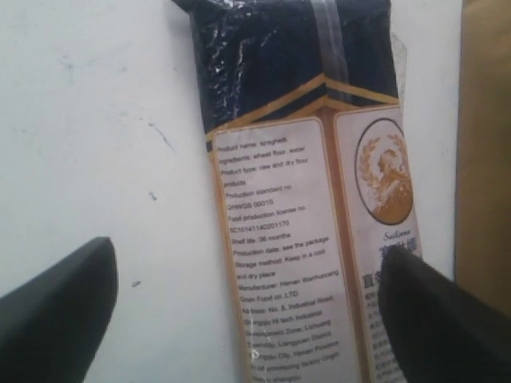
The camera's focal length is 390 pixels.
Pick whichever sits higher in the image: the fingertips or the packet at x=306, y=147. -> the packet at x=306, y=147
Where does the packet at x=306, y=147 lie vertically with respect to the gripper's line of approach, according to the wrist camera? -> up 2.8 cm
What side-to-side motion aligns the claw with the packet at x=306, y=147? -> right 2.1 cm
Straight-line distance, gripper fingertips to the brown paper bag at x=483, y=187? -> 13.8 cm
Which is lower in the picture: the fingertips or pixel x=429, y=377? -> pixel x=429, y=377
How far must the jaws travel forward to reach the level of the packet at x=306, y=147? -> 4.4 cm
